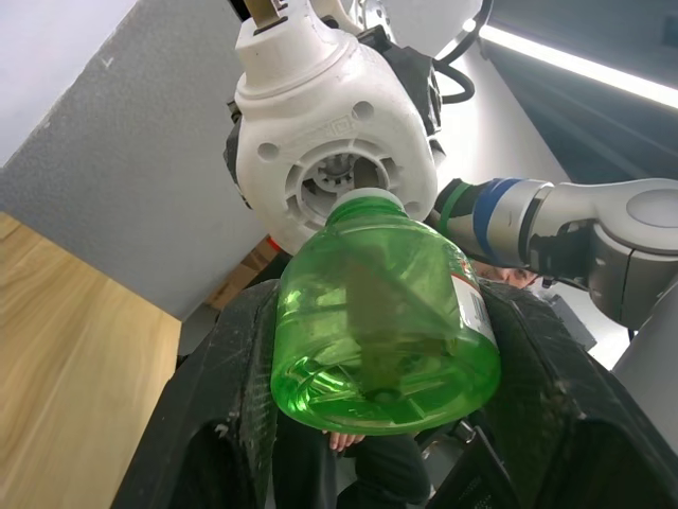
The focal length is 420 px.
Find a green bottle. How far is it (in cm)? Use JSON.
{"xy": [387, 349], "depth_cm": 6.9}
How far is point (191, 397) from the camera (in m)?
0.061
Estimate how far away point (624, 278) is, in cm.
24.9
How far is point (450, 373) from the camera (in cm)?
7.4
